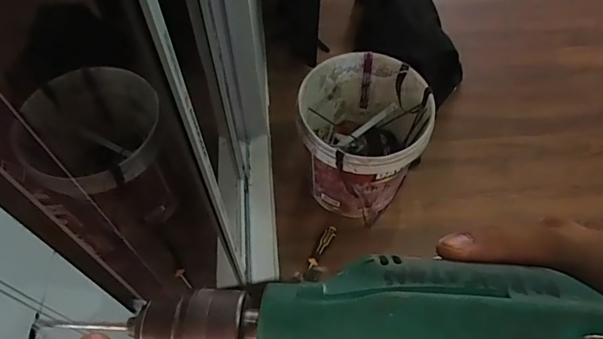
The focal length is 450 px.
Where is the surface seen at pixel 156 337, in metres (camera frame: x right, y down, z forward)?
(-0.052, 0.061, 0.162)

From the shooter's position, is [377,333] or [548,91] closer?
[377,333]

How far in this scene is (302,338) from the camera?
14.9cm

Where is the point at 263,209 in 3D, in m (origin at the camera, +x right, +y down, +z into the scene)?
(-0.100, 0.104, 1.175)

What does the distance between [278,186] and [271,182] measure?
2.6 centimetres

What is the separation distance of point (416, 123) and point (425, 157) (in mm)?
306

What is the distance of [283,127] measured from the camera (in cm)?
135.4

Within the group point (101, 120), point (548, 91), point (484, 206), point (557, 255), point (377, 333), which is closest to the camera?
point (377, 333)

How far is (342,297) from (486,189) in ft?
4.047

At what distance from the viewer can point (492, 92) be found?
4.927ft

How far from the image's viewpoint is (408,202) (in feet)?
4.098

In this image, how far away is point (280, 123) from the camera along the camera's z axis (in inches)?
53.39

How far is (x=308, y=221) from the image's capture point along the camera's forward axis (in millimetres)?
1210

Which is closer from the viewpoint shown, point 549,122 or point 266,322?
point 266,322

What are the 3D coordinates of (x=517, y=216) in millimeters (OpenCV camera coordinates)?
(609, 131, 1246)

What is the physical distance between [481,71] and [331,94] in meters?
0.679

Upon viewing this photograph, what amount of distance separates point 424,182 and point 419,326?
1.183m

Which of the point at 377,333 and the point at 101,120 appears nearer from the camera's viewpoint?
the point at 377,333

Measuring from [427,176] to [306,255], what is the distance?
0.437 metres

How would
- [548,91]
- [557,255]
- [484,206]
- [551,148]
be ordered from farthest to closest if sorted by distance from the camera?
[548,91] > [551,148] > [484,206] > [557,255]

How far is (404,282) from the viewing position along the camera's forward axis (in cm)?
16.0

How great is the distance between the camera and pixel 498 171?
1.319 metres

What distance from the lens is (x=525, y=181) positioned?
1.296m
